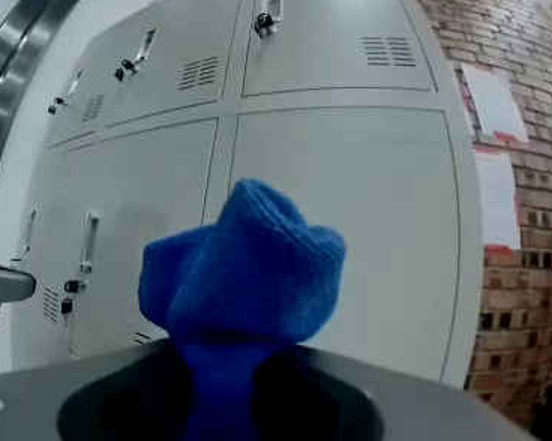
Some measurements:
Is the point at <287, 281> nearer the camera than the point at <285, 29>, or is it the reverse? The point at <287, 281>, I think.
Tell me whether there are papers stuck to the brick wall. Yes, there are.
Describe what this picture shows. A gripper holds a bunched-up blue fabric item in front of a bank of pale metal lockers, with a brick wall to the right.
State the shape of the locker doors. The locker doors are rectangular.
